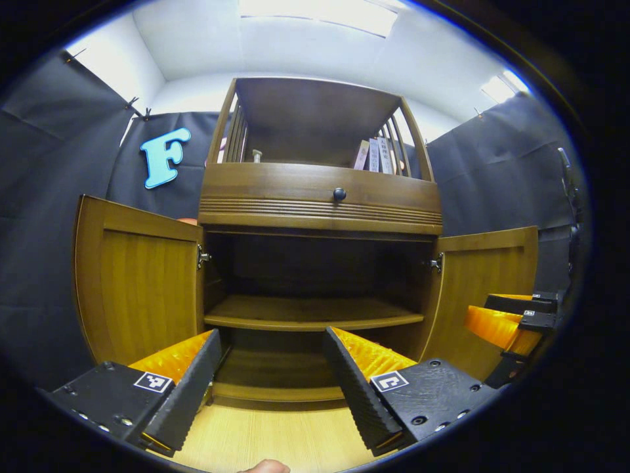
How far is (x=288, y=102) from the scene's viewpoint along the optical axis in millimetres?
574

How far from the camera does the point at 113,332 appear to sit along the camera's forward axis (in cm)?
12.0

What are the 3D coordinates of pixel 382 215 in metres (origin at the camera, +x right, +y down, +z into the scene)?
(0.134, -0.046, 0.399)

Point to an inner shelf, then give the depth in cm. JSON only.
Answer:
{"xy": [313, 314], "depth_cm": 45.7}

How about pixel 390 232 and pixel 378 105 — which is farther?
pixel 378 105

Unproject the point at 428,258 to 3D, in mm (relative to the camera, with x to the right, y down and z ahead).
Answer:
(275, 57, 452)

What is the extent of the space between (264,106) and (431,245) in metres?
0.697

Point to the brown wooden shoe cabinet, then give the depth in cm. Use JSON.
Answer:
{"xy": [319, 203], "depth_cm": 37.7}

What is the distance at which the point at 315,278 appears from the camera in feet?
2.353

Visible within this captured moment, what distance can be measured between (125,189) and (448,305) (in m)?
1.133

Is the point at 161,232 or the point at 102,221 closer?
the point at 102,221

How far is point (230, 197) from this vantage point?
350 mm

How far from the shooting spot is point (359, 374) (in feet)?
0.258

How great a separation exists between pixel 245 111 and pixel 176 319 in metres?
0.741

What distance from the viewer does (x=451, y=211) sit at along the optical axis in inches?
36.82

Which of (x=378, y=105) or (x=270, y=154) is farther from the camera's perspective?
(x=270, y=154)

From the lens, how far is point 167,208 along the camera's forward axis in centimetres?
65.8

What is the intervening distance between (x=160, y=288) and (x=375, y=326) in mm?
400

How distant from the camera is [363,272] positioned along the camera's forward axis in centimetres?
77.5
